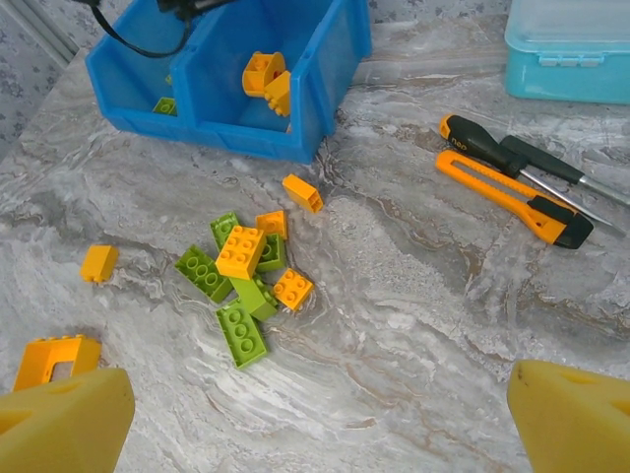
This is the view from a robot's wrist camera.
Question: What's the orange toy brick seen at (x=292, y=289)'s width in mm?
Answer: 32

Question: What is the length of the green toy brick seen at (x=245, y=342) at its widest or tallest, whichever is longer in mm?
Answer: 63

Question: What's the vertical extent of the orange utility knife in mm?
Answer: 17

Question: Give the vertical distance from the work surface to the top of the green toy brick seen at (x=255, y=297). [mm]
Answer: 32

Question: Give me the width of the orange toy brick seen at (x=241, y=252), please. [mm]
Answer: 34

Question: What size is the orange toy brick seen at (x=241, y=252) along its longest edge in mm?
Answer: 50

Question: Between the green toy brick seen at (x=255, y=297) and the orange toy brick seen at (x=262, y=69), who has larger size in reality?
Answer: orange toy brick

